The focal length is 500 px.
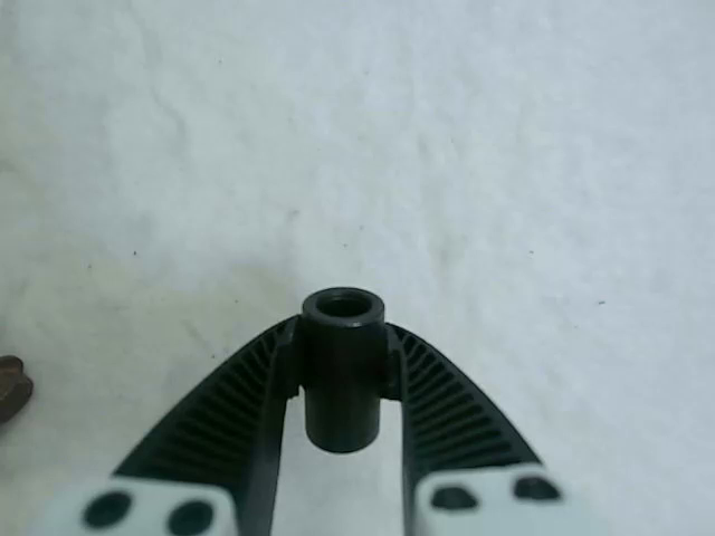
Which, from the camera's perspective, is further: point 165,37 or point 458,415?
point 165,37

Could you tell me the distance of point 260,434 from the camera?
9.5 cm

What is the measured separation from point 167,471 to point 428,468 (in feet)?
0.144

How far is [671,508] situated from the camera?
0.635ft

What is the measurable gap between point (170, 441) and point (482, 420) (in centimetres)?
5.8

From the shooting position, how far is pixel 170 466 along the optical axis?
86 mm

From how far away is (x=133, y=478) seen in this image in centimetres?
8.3

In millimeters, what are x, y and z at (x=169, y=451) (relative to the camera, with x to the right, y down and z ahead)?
(-35, 32, 89)

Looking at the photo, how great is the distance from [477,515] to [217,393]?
0.189 feet

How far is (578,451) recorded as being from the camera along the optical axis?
0.190m

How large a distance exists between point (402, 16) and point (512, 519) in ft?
0.578

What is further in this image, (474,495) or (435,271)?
(435,271)

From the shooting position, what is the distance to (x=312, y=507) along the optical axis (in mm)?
176

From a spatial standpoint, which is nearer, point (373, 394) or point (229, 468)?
point (229, 468)

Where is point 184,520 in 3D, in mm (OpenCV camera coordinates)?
(-27, 37, 75)

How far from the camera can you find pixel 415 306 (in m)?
0.189

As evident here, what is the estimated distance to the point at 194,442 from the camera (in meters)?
0.090

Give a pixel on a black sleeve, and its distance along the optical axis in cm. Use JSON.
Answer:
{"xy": [341, 370], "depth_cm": 12.3}
